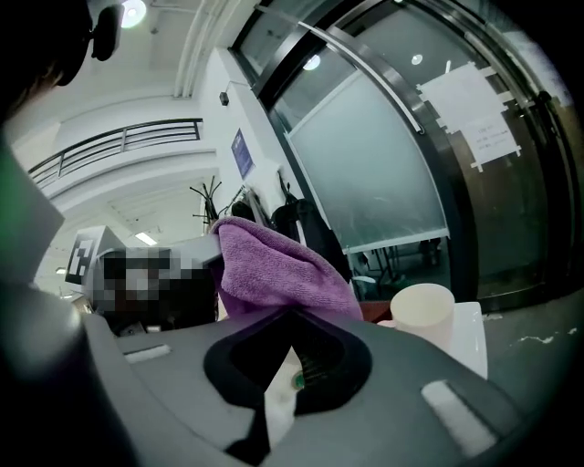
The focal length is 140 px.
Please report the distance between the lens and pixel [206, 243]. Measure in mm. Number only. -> 116
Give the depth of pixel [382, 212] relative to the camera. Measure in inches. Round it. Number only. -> 34
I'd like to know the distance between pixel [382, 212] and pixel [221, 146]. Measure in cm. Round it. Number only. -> 202
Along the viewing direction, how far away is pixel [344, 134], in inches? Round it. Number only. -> 33
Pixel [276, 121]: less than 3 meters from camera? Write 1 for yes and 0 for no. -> 1
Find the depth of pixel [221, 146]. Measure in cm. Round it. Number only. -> 155
